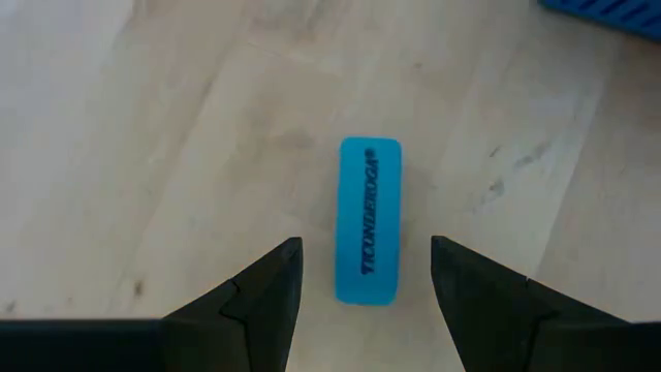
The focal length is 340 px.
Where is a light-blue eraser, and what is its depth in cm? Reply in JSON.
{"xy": [370, 155], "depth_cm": 11.3}
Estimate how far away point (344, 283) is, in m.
0.108
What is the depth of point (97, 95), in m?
0.130
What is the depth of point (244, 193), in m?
0.123
